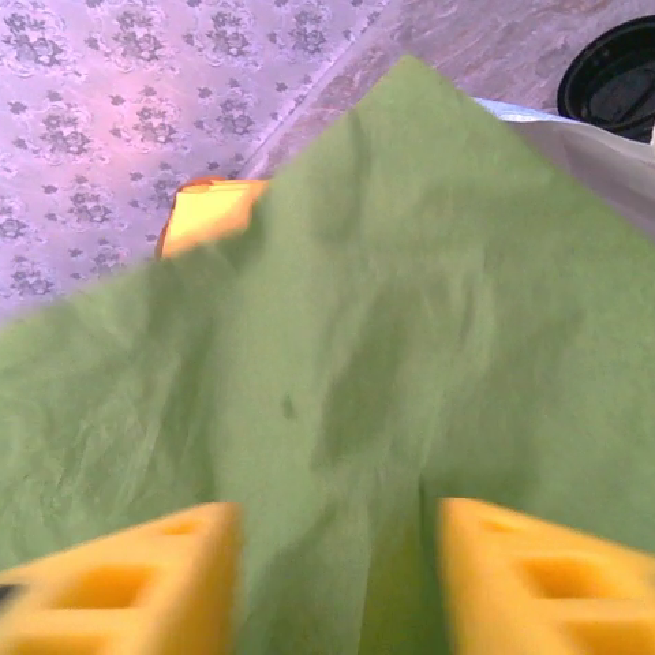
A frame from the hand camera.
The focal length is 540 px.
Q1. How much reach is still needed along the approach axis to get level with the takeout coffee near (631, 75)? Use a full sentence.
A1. Along the gripper's pointing direction, the takeout coffee near (631, 75) lies ahead of the fingertips by 35.1 cm.

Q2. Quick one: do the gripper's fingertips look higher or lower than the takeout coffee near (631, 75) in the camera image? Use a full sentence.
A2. The gripper's fingertips are lower in the camera image.

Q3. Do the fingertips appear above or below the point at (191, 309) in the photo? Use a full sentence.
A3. The fingertips appear below the point at (191, 309) in the photo.

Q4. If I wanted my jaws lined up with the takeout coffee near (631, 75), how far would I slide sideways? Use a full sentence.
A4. For the fingers to line up with the takeout coffee near (631, 75), the hand should shift 20.9 cm right.

